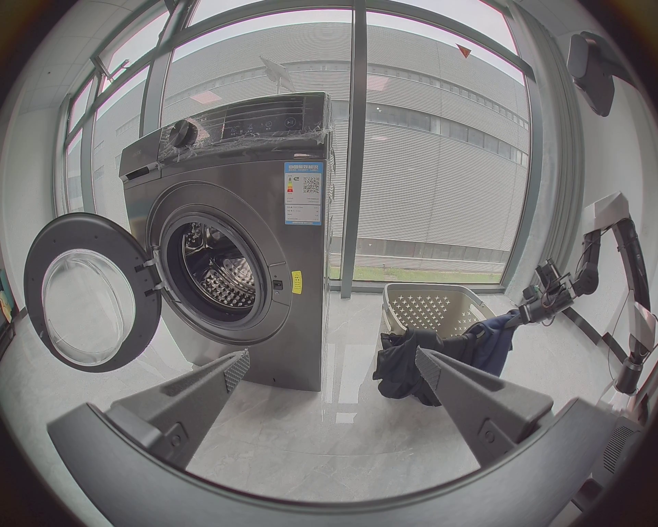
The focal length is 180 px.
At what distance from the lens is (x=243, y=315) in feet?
1.480

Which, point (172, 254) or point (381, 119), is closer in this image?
point (172, 254)

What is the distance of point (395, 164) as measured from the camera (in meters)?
0.935

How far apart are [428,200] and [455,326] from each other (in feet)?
2.556

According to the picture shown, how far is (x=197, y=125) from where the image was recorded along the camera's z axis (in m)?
0.242

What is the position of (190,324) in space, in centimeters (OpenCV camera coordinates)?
(-44.5, 19.6, 46.8)

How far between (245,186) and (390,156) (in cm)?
94.7

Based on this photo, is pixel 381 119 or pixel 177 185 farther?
pixel 381 119

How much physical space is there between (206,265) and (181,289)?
19.9cm

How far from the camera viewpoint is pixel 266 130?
24.3 cm

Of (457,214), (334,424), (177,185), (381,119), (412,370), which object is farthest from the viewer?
(457,214)

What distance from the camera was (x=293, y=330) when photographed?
1.390 ft

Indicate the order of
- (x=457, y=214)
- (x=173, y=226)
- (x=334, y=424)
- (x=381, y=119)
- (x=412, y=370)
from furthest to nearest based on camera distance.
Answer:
(x=457, y=214)
(x=381, y=119)
(x=334, y=424)
(x=412, y=370)
(x=173, y=226)

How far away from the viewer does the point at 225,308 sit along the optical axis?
50.5 cm

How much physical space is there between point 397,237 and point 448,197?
17.66 inches

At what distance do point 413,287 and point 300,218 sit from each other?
51.5 cm

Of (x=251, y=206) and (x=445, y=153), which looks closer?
(x=251, y=206)

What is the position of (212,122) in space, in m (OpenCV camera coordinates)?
(-0.218, -0.264, 0.241)

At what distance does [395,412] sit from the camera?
0.482 metres

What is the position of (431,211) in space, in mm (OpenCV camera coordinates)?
(672, -340, 1040)

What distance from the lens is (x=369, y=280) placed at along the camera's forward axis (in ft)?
4.100

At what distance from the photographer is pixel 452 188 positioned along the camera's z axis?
968 mm

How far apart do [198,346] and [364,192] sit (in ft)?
3.634
